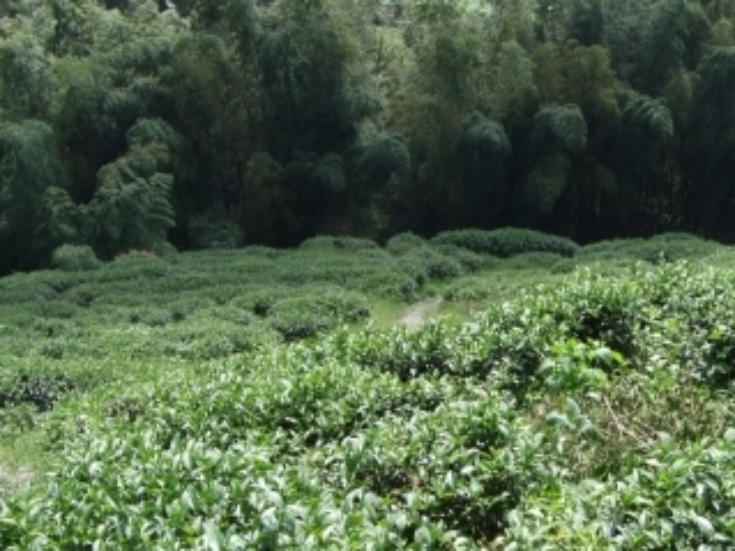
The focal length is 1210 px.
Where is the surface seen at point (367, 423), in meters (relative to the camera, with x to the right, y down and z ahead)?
(0.00, 0.72, 5.96)

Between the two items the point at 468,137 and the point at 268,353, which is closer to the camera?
the point at 268,353

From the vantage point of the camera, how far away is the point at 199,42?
29.1m

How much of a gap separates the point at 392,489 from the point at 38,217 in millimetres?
23160

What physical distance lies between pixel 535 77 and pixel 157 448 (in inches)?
986

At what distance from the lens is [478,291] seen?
19.6 m

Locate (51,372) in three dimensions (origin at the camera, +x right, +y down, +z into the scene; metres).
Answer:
(-2.73, 0.85, 10.94)

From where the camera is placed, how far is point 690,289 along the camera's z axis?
23.4 ft

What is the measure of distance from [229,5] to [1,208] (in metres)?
7.00

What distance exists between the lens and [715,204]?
29.6 m

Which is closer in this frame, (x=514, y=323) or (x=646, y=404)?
(x=646, y=404)

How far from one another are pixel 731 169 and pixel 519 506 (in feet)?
85.5

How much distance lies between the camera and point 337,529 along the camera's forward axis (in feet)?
12.4

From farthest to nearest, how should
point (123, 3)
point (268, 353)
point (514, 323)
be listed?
point (123, 3) > point (268, 353) > point (514, 323)

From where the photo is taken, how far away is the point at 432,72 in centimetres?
2967

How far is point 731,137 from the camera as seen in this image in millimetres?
28606

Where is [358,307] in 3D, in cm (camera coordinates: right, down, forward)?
(-12, 46, 1725)

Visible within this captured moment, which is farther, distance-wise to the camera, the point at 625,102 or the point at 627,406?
the point at 625,102

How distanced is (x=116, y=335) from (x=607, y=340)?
8719 millimetres

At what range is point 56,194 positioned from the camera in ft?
88.0

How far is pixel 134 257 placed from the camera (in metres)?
25.3

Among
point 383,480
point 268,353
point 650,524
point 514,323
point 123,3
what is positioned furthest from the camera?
point 123,3

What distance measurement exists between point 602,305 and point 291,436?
7.33ft
